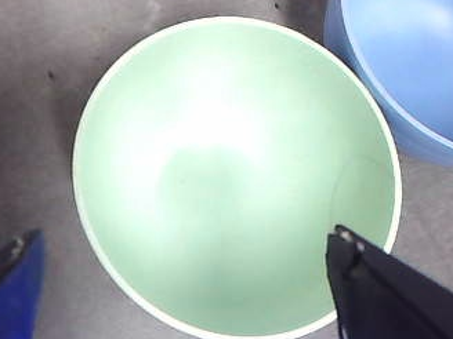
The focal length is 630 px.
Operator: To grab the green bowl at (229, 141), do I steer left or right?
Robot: right
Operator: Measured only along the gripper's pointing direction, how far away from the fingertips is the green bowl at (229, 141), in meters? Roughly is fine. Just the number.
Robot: 0.22
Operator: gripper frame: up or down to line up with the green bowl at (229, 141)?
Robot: down
